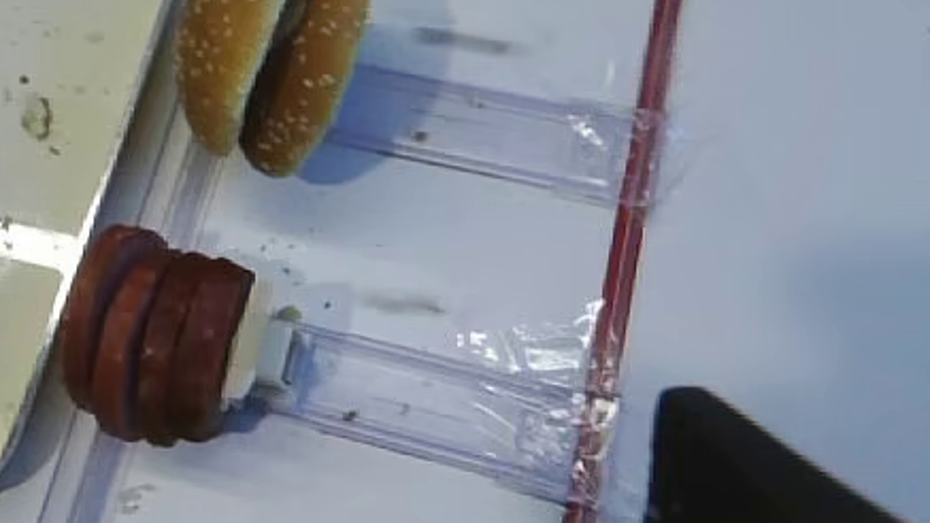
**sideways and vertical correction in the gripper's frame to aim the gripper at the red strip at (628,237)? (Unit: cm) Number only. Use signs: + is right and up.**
11.8, -8.8

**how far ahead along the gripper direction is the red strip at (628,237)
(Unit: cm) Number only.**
25.1

